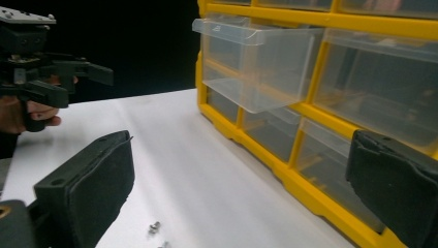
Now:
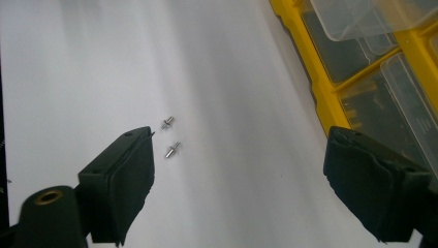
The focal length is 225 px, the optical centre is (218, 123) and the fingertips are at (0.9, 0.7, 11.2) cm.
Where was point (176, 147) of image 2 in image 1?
[164, 246]
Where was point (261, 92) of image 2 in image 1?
[234, 187]
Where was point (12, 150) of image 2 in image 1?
out of view
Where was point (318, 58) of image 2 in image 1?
[266, 151]
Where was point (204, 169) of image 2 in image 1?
out of view
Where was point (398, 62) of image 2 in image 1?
[309, 123]
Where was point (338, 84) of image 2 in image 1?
[287, 160]
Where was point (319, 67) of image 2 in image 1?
[270, 156]
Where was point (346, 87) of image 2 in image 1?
[294, 159]
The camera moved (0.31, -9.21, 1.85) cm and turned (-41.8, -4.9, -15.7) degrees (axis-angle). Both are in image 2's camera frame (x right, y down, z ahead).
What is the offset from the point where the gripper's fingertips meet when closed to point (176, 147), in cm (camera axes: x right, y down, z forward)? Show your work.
Match in image 1: (164, 246)
Lens distortion: small
With the camera's turn undone = (164, 246) rotated by (41.8, 4.9, 15.7) degrees = (182, 57)
Parallax in y = 57 - 147 = -90 px
Pixels from centre = 57 - 123 = -66 px
Depth = (focal length * move down - pixels from centre * move ahead) / parallax = (225 * (-9.21) - (-66) * 1.85) / (-90) = (-2072.25 - (-122.1)) / (-90) = -1950.15 / (-90) = 21.7 cm
Right of the camera = (x - centre x) * depth / focal length = (176 - 218) * 21.7 / 225 = -4.1 cm
Down from the camera = (y - centre y) * depth / focal length = (147 - 123) * 21.7 / 225 = 2.3 cm
Offset = (right, down, depth) - fingertips = (-4.1, 2.3, 21.7) - (0.9, 0.7, 11.2) = (-5.0, 1.6, 10.5) cm
If I closed now, would that point be between the fingertips? no
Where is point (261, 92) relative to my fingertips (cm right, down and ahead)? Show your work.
Match in image 1: (234, 187)
Lens distortion: small
With the camera's turn undone = (234, 187) rotated by (41.8, 4.9, 15.7) degrees = (261, 21)
Parallax in y = 21 - 92 = -71 px
Pixels from centre = 21 - 123 = -102 px
Depth = (focal length * move down - pixels from centre * move ahead) / parallax = (225 * (-9.21) - (-102) * 1.85) / (-71) = (-2072.25 - (-188.7)) / (-71) = -1883.55 / (-71) = 26.5 cm
Right of the camera = (x - centre x) * depth / focal length = (261 - 218) * 26.5 / 225 = 5.1 cm
Down from the camera = (y - centre y) * depth / focal length = (92 - 123) * 26.5 / 225 = -3.7 cm
Offset = (right, down, depth) - fingertips = (5.1, -3.7, 26.5) - (0.9, 0.7, 11.2) = (4.2, -4.4, 15.3) cm
If I closed now, would that point be between the fingertips? no
